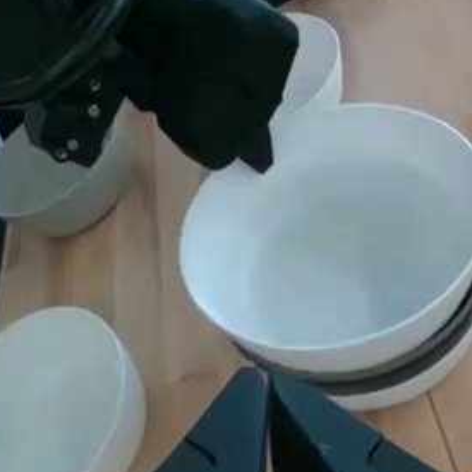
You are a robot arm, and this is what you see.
Question: From this photo, how wide is the white bowl seen at (354, 230)?
A) 152 mm B) 68 mm C) 229 mm D) 102 mm
Answer: A

Question: Quick one: the dark bowl seen at (445, 338) or the white bowl seen at (354, 230), which is farther out from the camera?
A) the white bowl B) the dark bowl
Answer: A

Question: How far do you reckon the dark bowl seen at (445, 338) is from the white bowl seen at (354, 230)?
A) 10 mm B) 21 mm C) 43 mm D) 88 mm
Answer: D

